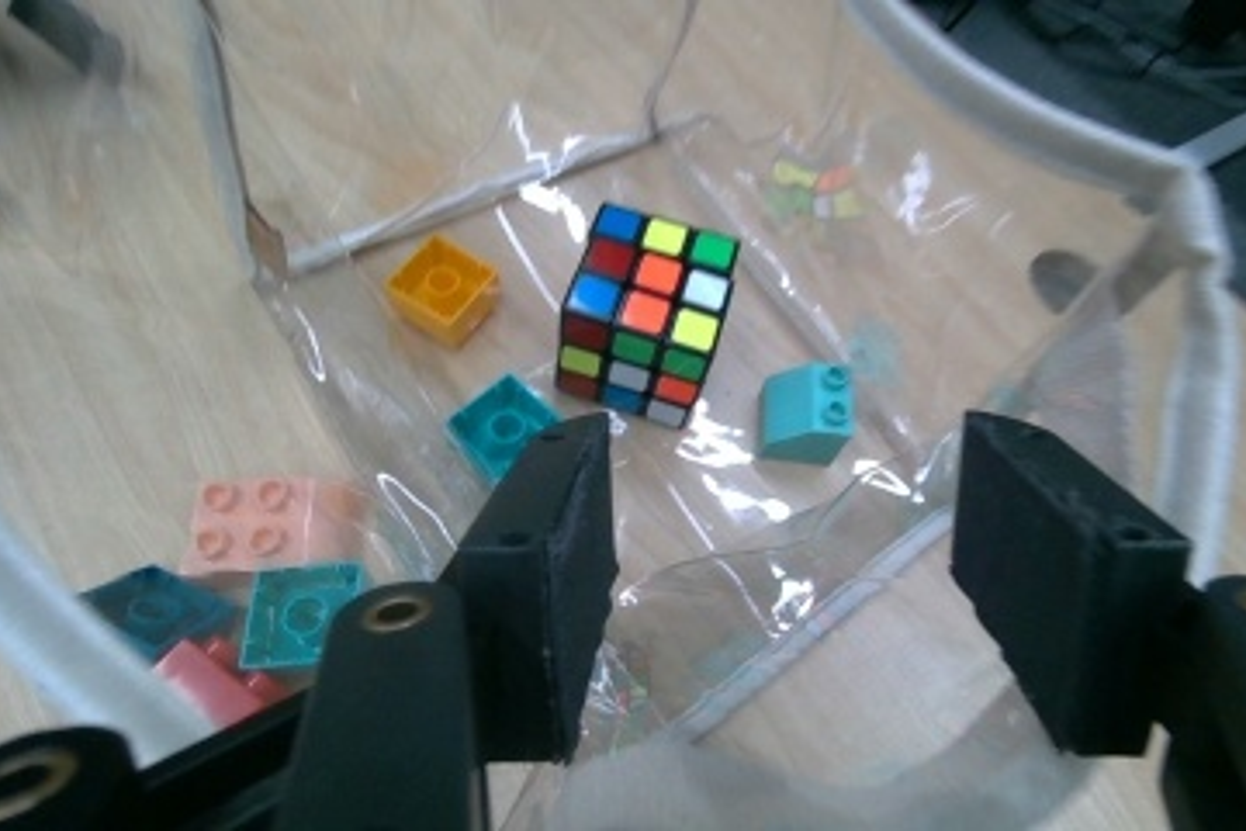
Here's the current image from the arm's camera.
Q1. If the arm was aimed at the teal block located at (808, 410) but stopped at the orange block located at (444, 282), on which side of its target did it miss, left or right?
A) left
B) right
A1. A)

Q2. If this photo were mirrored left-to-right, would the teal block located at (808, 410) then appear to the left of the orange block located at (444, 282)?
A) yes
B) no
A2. A)

